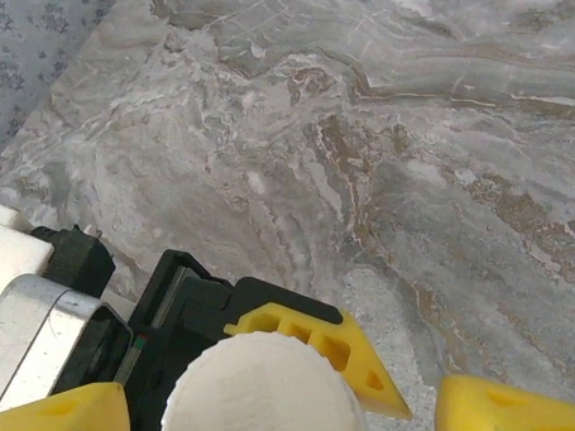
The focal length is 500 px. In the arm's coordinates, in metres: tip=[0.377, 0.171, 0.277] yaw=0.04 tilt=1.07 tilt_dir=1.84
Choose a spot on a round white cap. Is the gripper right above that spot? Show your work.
Round white cap: pixel (264, 422)
Where the gripper would land: (281, 402)
Gap right in the picture: about 0.000 m
Gap up in the picture: about -0.005 m
Picture right, in the arm's axes = (cos(yaw), sin(yaw)) = (cos(0.04), sin(0.04)) = (0.999, 0.040)
Picture up, in the arm's axes = (-sin(yaw), cos(yaw)) = (-0.040, 0.999)
Move = gap right * picture right + gap up * picture up = 0.000 * (0.999, 0.040) + (-0.005) * (-0.040, 0.999) = (0.000, -0.005) m
Goal = tip + move = (0.377, 0.171) + (0.000, -0.005) = (0.377, 0.166) m
Distance to move = sqrt(0.000^2 + (-0.005)^2) = 0.005 m
Lined up (within 0.02 m)? 0.005 < 0.02, so yes
